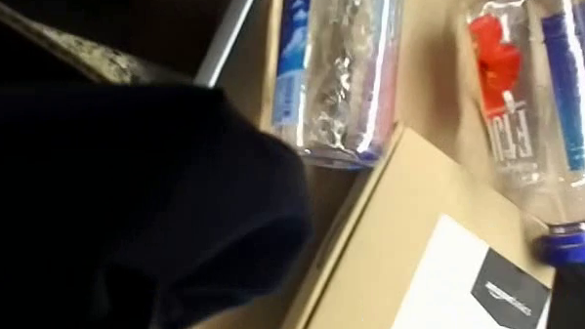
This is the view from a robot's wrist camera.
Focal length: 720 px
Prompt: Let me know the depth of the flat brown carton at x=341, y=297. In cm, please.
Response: 40.4

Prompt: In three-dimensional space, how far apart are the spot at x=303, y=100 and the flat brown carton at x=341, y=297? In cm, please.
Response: 11.2

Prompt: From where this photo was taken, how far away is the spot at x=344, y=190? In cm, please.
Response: 43.2

